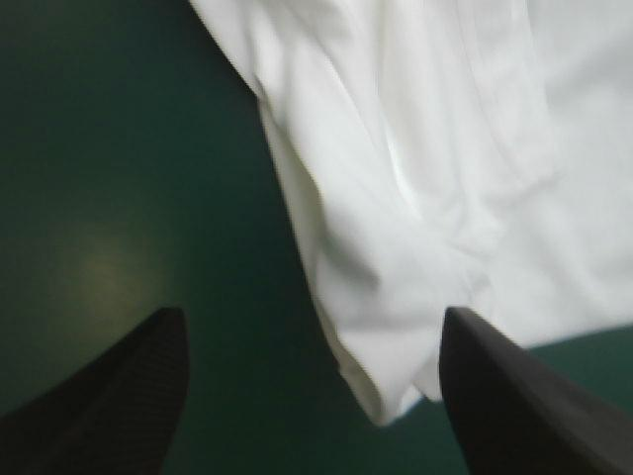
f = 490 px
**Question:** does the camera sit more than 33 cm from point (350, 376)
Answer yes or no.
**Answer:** no

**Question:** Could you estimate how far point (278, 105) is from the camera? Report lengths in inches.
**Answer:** 7.6 in

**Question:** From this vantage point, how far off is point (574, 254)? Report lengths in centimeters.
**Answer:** 22.3 cm

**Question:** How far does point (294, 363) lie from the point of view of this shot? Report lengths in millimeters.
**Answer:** 229 mm

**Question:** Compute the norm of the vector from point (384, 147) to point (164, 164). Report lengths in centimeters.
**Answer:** 10.0 cm

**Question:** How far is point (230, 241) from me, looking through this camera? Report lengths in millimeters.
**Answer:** 226 mm

